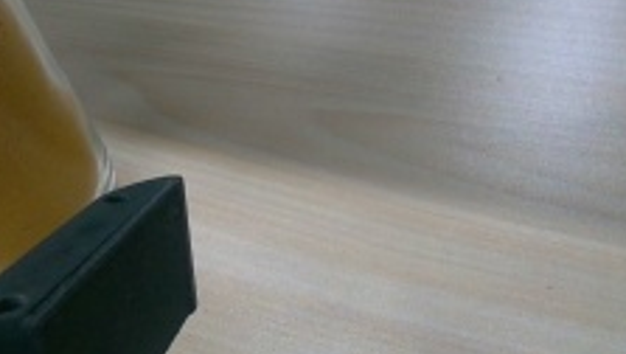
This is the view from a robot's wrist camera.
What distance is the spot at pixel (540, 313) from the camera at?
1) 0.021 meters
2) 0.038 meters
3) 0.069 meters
3
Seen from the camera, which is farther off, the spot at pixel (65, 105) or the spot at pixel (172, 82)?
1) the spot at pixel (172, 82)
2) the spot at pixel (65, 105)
1
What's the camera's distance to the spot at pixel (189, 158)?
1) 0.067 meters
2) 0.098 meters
2
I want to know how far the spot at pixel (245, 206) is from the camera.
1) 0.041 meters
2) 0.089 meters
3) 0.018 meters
2
